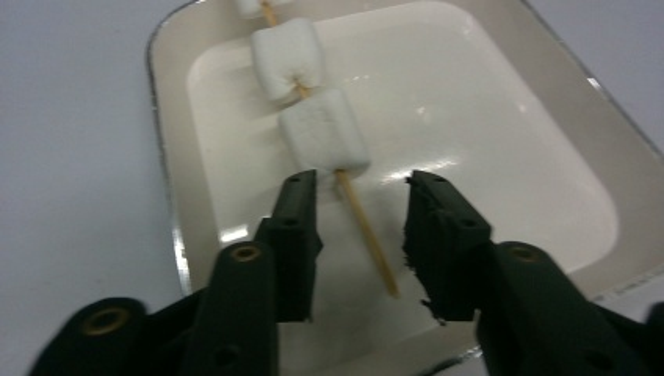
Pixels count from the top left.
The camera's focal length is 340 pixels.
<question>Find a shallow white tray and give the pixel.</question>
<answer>(498, 135)</answer>
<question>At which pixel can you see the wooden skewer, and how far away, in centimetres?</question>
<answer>(368, 235), 11 cm</answer>
